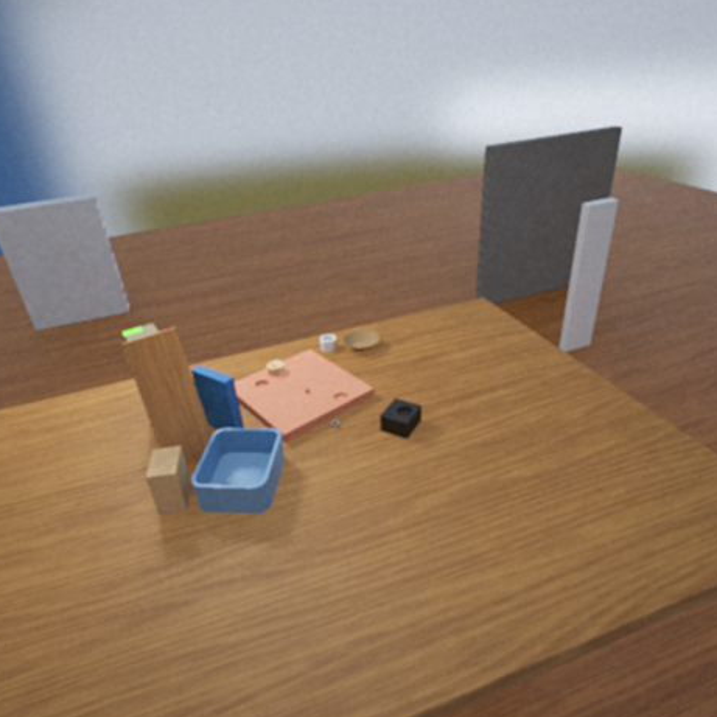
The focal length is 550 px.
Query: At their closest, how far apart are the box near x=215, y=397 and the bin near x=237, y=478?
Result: About 0.04 m
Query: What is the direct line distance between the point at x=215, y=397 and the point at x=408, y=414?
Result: About 0.35 m
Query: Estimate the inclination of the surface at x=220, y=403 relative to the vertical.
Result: About 0 deg
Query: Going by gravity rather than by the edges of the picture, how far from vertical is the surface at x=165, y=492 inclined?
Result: About 0 deg
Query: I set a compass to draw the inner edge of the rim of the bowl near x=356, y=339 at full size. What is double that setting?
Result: About 0.08 m
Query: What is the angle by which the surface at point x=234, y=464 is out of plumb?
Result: About 90 deg
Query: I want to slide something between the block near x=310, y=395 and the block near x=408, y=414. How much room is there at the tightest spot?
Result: About 0.07 m
